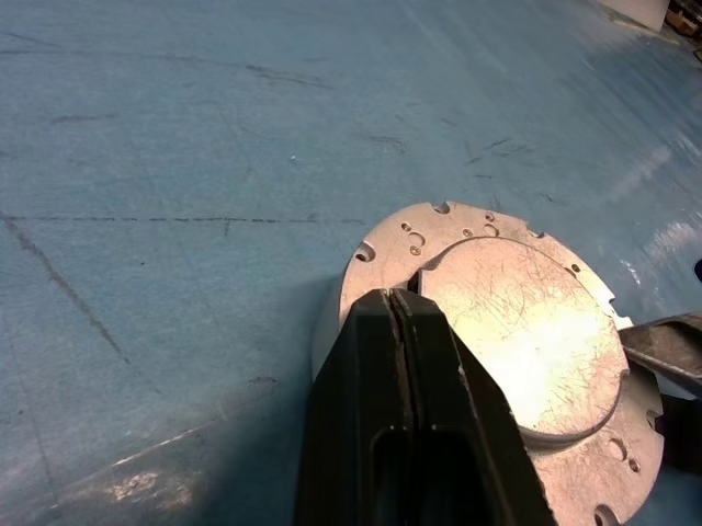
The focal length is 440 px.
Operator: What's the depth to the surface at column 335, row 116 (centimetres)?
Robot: Approximately 20.9cm
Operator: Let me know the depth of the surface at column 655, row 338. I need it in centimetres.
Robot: Approximately 12.5cm
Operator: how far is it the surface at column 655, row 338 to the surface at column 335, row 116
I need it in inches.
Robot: Approximately 6.3in
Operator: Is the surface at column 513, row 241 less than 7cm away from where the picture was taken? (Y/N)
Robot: N
